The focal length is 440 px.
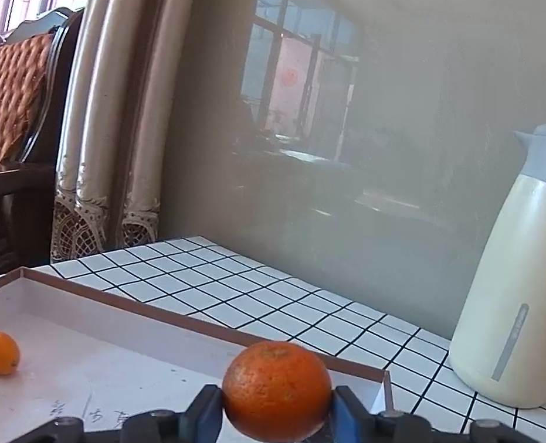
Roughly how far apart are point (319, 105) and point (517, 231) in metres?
0.34

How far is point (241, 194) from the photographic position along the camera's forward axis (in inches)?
27.49

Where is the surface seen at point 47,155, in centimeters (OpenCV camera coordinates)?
(-43.8, -14.3, 77.1)

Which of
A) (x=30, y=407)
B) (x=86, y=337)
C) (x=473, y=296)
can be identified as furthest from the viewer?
(x=473, y=296)

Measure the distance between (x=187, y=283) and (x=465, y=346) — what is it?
12.91 inches

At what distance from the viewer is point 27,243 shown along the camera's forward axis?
76.9 cm

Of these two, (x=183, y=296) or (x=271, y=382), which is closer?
(x=271, y=382)

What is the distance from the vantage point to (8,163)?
2.435 ft

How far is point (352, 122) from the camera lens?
0.59m

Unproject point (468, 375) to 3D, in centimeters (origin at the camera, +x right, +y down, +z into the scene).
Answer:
(19.9, 14.9, 38.9)

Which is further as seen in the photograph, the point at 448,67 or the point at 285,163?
the point at 285,163

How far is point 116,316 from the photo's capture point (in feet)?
1.13

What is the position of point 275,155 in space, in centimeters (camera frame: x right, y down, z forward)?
(0.4, -10.1, 66.1)

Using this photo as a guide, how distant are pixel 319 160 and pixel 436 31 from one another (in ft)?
0.82

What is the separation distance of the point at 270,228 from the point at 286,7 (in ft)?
1.17

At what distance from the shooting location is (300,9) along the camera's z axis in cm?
62.2

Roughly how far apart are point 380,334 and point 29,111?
77.3 cm

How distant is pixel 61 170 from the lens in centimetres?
70.1

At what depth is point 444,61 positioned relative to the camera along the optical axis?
0.51 m

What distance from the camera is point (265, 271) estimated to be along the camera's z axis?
2.026 ft

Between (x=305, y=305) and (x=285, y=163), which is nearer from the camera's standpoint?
(x=305, y=305)

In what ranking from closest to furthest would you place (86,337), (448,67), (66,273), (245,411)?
(245,411), (86,337), (66,273), (448,67)

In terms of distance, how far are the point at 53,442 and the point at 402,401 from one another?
345mm
